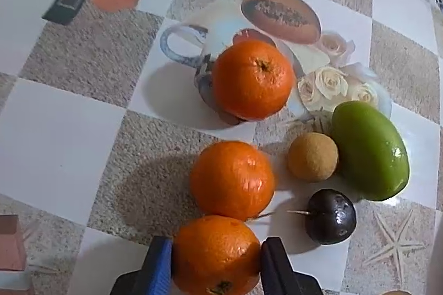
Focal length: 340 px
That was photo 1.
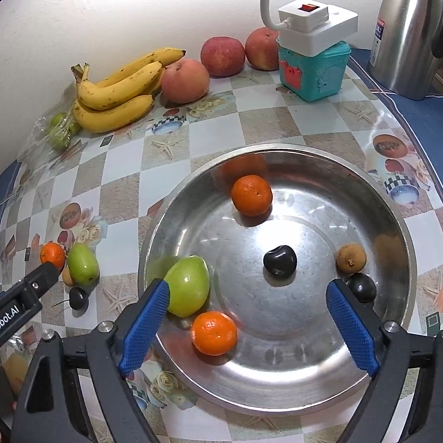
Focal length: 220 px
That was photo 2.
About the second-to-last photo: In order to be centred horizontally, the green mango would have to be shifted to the left.
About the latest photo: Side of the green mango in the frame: left.
